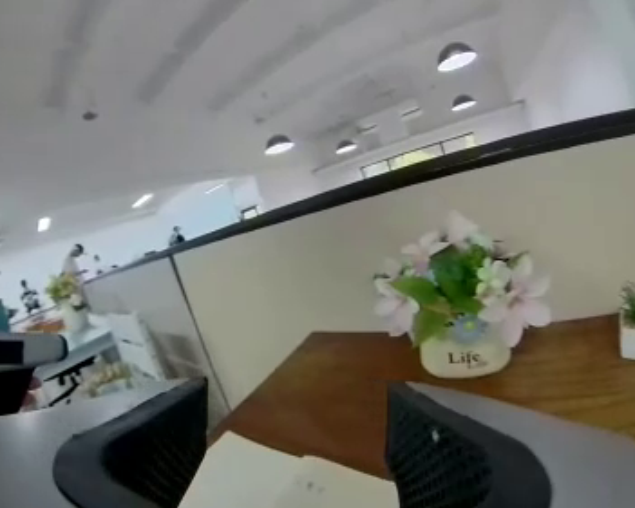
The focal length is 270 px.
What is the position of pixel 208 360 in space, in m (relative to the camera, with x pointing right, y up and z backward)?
(-0.388, -0.392, -0.908)

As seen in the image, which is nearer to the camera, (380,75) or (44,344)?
(44,344)

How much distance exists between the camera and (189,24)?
241.3 cm

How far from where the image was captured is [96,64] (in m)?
2.237

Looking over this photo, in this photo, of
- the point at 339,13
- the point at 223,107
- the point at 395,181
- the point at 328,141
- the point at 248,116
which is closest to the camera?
the point at 395,181

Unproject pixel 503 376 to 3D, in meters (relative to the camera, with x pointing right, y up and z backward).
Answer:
(0.238, -0.155, -0.300)

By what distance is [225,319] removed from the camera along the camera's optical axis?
2.526 feet

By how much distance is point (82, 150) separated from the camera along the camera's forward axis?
2.933m

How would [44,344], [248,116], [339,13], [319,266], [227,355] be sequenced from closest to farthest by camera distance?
[44,344], [319,266], [227,355], [339,13], [248,116]

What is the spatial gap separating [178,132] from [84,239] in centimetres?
244.4

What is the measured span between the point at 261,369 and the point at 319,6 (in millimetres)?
4053

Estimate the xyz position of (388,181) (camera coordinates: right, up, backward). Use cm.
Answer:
(11.9, 12.1, -44.8)

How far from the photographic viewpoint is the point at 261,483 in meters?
0.239

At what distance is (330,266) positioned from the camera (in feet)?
1.748

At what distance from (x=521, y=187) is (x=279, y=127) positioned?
585.4 centimetres

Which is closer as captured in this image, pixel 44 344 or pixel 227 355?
pixel 44 344

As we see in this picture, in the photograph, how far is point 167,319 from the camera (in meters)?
1.002

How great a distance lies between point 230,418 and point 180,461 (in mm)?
369

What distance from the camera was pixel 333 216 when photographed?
49.8 centimetres

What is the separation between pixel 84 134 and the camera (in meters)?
2.924

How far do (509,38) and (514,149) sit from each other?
492.3 centimetres

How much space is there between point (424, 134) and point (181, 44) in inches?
180.92

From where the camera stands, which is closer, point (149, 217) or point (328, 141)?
point (149, 217)
